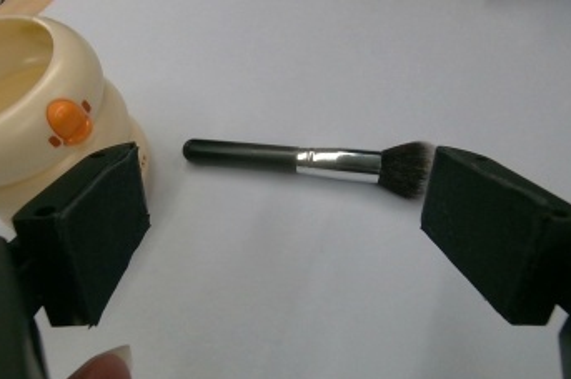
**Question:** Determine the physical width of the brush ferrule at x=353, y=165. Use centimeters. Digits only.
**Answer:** 1.6

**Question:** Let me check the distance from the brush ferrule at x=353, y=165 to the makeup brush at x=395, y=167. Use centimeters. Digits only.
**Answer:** 2.4

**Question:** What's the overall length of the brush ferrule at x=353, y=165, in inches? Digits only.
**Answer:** 2.0

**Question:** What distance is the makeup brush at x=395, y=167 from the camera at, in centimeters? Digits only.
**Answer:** 21.2

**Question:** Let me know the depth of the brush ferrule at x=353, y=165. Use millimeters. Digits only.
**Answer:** 220

